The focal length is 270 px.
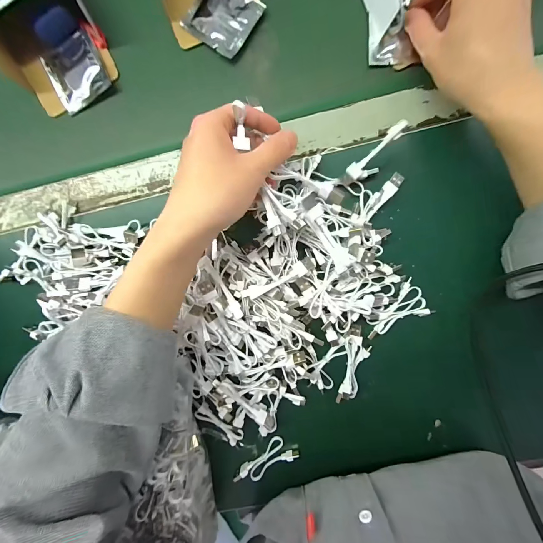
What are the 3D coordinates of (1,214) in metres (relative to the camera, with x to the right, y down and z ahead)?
(-0.315, -0.067, 0.316)

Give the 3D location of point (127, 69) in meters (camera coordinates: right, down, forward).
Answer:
(-0.159, -0.223, 0.299)

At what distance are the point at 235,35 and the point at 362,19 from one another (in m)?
0.132

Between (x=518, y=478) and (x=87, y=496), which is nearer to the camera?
(x=87, y=496)

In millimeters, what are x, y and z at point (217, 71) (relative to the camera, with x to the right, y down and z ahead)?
(-59, -217, 295)

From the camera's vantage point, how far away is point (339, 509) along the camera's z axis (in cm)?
25.0

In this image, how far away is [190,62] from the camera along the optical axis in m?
0.295

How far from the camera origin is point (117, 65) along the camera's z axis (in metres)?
0.298

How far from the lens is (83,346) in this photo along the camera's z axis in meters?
0.169

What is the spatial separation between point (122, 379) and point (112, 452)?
5.6 cm

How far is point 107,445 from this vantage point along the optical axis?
18.1cm

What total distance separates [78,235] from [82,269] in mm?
35

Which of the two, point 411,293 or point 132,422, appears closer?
point 132,422

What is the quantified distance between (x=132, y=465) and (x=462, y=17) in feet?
1.378

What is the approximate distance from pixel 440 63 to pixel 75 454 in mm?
407

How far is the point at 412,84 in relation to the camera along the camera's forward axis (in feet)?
0.922

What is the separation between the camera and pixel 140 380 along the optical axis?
18.1 centimetres

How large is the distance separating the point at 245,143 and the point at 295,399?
273 millimetres

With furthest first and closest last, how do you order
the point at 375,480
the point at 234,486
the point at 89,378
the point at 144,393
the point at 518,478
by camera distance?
the point at 234,486 → the point at 375,480 → the point at 518,478 → the point at 144,393 → the point at 89,378

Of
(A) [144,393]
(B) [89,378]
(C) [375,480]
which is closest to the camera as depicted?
(B) [89,378]

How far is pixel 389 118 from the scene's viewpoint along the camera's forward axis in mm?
283

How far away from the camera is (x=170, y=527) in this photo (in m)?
0.255

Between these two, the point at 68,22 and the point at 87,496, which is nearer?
the point at 87,496
